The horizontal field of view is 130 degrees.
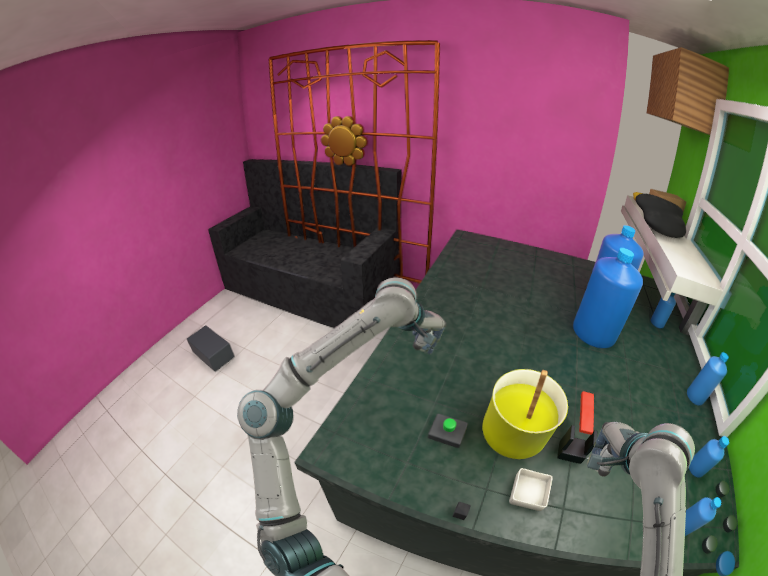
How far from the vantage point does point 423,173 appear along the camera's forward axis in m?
2.491

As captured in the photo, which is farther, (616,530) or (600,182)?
(600,182)

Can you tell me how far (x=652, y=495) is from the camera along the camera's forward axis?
0.847 ft

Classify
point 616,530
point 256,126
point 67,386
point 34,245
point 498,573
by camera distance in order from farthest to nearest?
point 256,126 > point 67,386 > point 34,245 > point 498,573 > point 616,530

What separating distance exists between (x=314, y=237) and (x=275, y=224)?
19.76 inches

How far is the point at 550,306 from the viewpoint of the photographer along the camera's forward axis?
67.48 inches

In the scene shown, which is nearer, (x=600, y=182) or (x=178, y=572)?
(x=178, y=572)

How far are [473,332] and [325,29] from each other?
98.20 inches

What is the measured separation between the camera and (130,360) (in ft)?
7.709

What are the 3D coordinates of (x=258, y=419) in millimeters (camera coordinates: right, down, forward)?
(-229, 239, 556)

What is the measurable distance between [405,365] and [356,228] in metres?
1.772

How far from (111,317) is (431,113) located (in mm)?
2967

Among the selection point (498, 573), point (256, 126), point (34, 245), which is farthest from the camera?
point (256, 126)

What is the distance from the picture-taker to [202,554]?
4.077ft

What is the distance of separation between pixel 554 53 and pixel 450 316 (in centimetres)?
180.8

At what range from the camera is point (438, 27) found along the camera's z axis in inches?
71.58

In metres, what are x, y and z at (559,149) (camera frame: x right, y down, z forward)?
(1.186, -0.936, 1.944)

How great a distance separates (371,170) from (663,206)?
2.139 metres

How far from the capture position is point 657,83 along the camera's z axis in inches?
61.53

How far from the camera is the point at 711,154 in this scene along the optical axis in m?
1.275

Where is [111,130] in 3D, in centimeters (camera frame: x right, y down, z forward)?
(-200.3, -115.8, 172.5)

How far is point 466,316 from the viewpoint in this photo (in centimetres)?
166.2

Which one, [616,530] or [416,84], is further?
[416,84]
